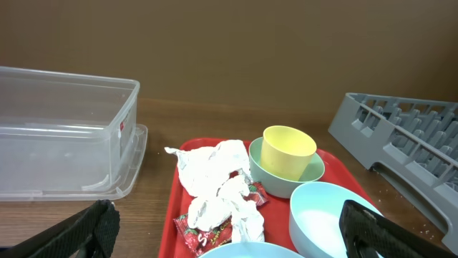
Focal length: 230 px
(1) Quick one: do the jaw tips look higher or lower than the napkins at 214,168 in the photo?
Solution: lower
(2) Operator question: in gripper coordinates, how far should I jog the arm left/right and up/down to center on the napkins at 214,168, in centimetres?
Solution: 2 centimetres to the left and 14 centimetres down
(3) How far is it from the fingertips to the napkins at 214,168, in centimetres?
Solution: 27 centimetres
